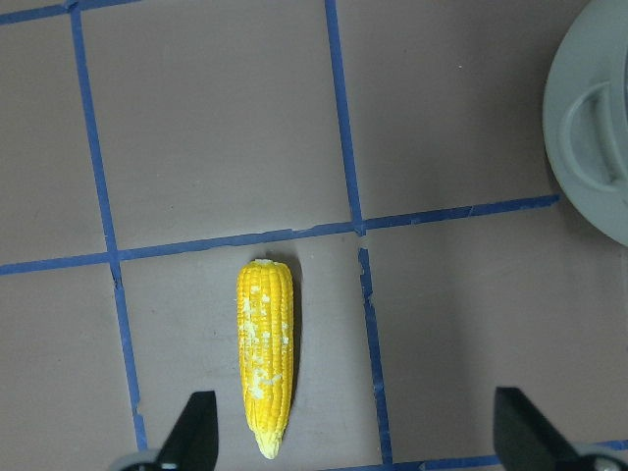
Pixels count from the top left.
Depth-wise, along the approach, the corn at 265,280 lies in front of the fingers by 9.0 inches.
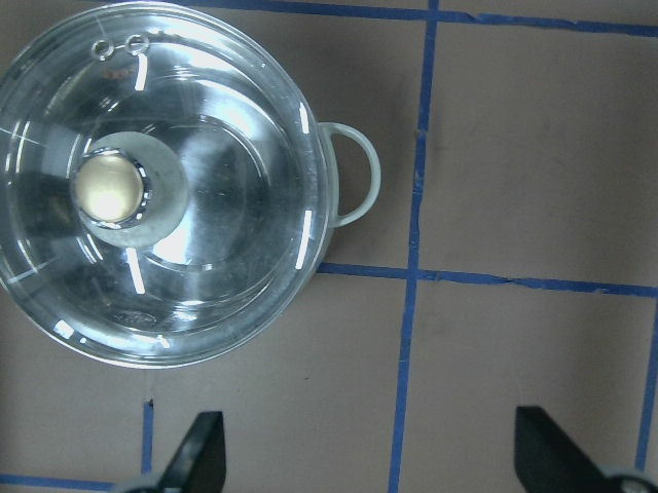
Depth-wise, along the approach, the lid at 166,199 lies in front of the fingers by 5.2 inches.
